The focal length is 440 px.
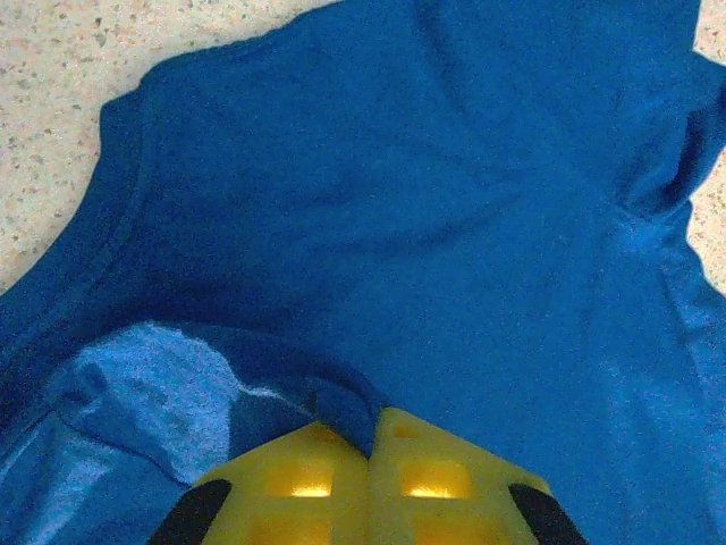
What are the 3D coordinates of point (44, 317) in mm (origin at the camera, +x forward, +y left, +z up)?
(183, 133, -19)

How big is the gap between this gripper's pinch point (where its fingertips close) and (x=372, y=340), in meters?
0.127

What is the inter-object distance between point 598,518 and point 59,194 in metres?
0.345

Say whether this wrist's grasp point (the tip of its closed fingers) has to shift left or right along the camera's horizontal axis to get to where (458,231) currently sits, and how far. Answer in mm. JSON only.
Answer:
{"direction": "right", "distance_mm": 48}

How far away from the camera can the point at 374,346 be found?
22.1 cm

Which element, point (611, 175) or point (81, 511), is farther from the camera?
point (611, 175)

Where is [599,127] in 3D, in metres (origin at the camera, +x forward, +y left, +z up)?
(0.244, -0.132, 0.080)

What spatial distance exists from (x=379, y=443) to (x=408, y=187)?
0.162 meters

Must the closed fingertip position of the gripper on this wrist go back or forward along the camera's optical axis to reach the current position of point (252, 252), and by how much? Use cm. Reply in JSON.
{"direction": "forward", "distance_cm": 10.4}

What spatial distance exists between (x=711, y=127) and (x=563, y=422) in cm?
19.2

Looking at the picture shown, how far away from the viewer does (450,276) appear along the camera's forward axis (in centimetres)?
22.9

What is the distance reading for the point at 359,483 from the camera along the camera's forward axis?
0.063 meters

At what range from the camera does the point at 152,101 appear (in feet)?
0.606

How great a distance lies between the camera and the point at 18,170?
0.181m

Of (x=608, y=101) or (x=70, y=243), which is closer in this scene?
(x=70, y=243)

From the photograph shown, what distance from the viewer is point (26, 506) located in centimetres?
17.9

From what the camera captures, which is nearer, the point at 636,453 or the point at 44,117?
the point at 44,117

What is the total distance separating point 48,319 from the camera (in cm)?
18.3

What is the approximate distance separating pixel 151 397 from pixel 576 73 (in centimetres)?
27.0

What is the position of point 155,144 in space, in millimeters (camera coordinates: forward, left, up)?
(189, 89, 55)

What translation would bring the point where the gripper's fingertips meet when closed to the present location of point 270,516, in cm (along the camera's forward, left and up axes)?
(-3.6, 1.3, 0.2)

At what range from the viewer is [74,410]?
0.184 meters

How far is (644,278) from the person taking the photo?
0.262m

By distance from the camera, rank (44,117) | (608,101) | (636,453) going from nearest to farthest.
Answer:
1. (44,117)
2. (608,101)
3. (636,453)

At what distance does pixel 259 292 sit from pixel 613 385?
0.215 metres

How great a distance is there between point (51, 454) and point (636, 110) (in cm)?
33.7

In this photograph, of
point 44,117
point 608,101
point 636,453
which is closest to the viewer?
point 44,117
